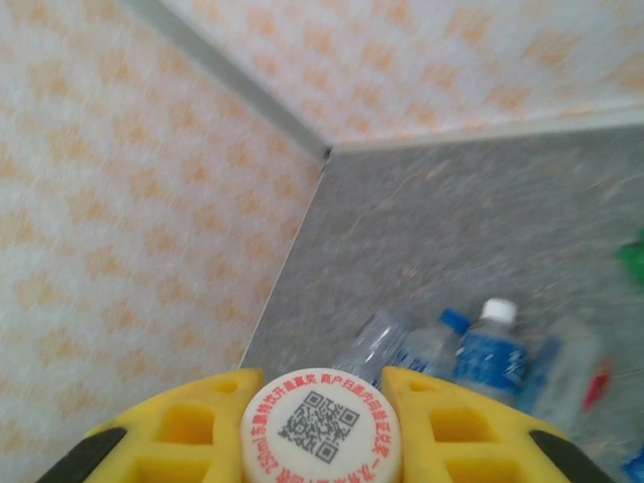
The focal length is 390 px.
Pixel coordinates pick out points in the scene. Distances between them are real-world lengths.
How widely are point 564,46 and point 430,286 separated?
0.32m

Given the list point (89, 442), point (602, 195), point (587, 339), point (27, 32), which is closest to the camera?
point (89, 442)

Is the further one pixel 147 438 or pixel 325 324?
pixel 325 324

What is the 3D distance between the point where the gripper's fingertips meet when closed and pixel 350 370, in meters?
0.42

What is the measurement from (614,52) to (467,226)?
24.4 centimetres

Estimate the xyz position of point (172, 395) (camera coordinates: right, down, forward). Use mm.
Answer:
(-29, 30, 75)

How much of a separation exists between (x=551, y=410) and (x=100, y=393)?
655mm

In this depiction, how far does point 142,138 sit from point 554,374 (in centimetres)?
65.8

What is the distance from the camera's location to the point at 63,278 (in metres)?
0.60

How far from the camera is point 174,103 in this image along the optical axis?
26.76 inches

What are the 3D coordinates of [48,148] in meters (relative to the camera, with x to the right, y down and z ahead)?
(-0.405, -0.131, 0.569)

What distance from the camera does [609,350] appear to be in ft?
1.20

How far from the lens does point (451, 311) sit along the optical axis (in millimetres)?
444

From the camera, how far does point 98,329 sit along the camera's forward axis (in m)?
0.63

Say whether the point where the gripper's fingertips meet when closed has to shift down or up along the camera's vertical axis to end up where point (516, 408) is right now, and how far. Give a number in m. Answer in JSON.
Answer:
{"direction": "down", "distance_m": 0.120}

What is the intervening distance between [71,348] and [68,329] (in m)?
0.03

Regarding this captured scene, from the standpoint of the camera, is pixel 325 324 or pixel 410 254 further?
pixel 325 324

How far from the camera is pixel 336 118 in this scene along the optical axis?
762 mm

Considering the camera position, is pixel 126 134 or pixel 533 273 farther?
pixel 126 134

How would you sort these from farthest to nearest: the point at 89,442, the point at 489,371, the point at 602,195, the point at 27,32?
1. the point at 27,32
2. the point at 602,195
3. the point at 489,371
4. the point at 89,442

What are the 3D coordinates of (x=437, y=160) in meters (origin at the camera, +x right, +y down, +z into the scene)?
(0.175, -0.122, 0.619)

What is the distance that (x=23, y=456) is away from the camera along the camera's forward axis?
22.94 inches

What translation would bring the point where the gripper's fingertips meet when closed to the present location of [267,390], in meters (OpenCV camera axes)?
(-0.012, -0.006, -0.019)

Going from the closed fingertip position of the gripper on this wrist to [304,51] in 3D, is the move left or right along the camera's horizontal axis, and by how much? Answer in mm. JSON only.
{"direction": "left", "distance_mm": 35}

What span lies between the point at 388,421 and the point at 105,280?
0.68 meters

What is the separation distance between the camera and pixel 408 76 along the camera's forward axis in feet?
1.89

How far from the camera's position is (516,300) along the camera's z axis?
44.1cm
